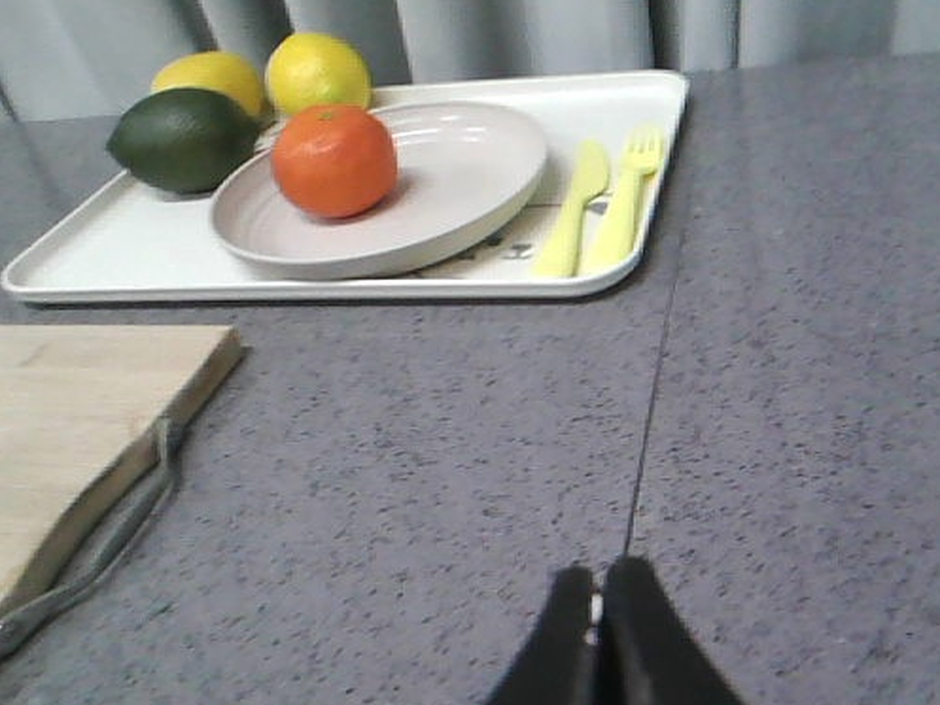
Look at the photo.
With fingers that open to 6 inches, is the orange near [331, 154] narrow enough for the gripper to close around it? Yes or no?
yes
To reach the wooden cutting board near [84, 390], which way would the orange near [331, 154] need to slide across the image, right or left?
left
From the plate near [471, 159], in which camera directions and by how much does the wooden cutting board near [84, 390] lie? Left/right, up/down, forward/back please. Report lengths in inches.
6.1 left, 5.8 down and 6.6 back
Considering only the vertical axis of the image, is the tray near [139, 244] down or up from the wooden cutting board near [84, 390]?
up
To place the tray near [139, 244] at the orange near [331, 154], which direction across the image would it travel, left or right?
right
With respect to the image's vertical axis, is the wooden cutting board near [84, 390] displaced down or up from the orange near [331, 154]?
down
